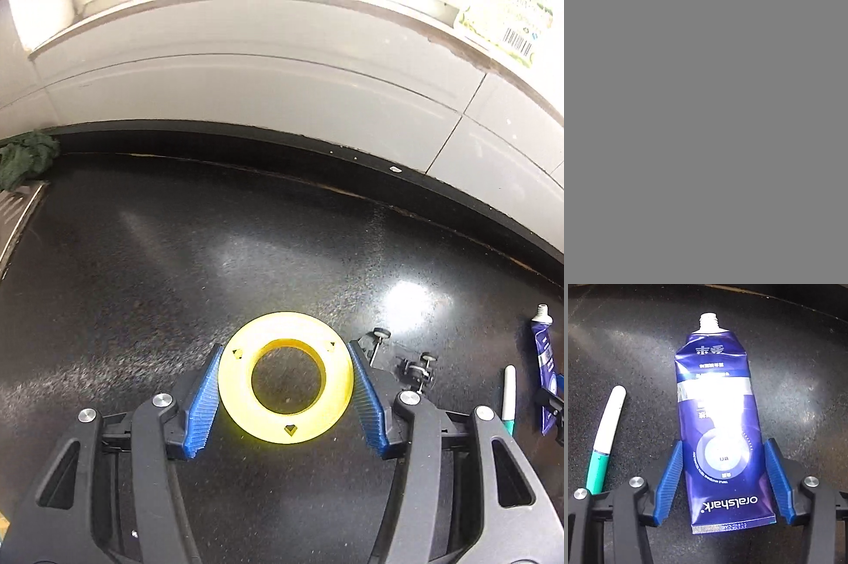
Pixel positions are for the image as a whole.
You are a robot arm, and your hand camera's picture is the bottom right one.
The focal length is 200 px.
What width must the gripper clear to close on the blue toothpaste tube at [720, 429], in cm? That'd be about 4.7 centimetres.
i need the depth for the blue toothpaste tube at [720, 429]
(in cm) Estimated at 11.0 centimetres.
